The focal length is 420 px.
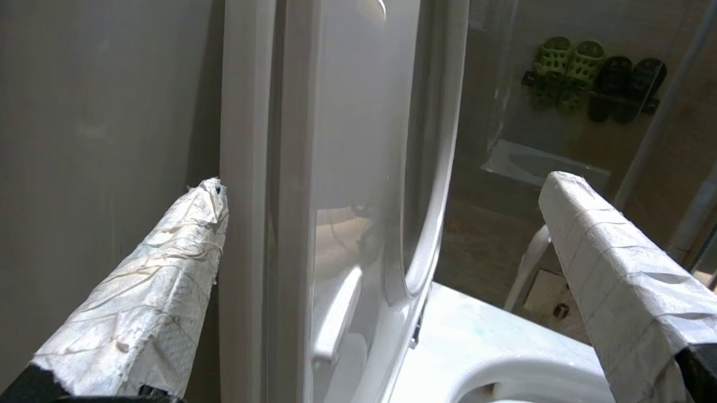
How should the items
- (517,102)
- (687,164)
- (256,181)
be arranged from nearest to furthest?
(256,181) → (687,164) → (517,102)

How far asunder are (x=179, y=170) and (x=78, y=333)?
7.7 centimetres

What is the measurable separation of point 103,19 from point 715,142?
1305 mm

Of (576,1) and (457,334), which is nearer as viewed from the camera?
(457,334)

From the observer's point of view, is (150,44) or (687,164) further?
(687,164)

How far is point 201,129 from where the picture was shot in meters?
0.142

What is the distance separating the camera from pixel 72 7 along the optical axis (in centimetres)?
10.3

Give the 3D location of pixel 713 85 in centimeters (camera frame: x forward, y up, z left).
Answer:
(113.0, 30.5, -93.6)

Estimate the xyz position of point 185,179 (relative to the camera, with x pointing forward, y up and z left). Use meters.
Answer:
(0.144, 0.008, 0.060)

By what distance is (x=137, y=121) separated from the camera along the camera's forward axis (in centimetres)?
12.6

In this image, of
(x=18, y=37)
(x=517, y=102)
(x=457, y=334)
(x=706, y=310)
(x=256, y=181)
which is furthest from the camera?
(x=517, y=102)

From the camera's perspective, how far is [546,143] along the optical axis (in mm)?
1447

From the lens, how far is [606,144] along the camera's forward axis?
138.6cm

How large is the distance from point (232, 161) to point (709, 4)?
1.568 m

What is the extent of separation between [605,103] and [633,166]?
22.6 cm

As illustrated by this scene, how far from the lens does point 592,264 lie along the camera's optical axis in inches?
3.92

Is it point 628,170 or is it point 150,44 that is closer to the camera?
point 150,44

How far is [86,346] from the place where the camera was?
71mm

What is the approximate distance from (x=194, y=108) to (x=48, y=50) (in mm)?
42

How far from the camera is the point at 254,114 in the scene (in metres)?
0.130

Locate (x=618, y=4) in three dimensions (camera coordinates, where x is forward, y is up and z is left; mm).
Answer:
(1274, 587, -775)

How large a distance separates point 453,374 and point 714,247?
38.00 inches

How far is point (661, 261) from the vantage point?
0.093m
